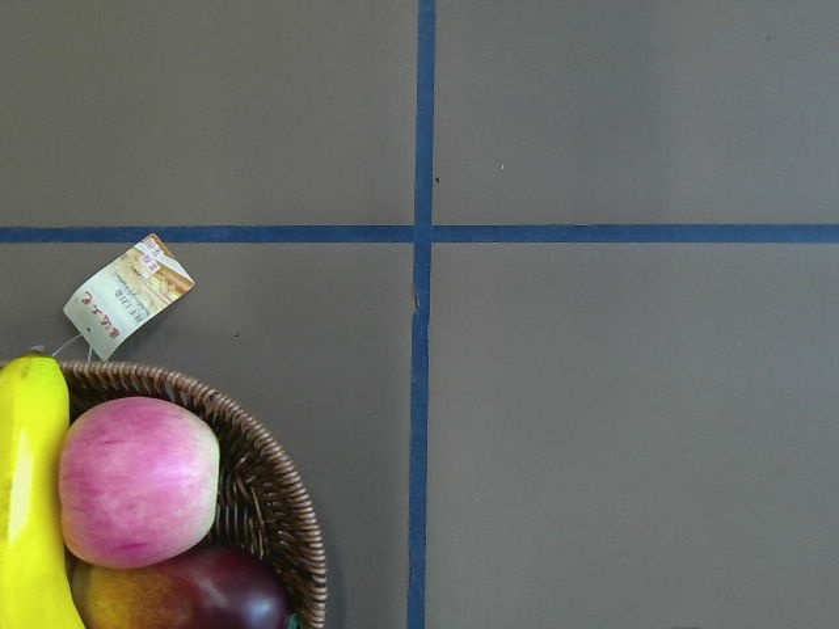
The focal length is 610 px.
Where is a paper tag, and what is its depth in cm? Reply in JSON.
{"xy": [144, 281], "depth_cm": 36.2}
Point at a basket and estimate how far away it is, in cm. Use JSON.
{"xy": [266, 516], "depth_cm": 35.1}
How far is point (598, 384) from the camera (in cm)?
34.2
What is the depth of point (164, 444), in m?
0.289
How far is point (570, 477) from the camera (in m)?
0.344
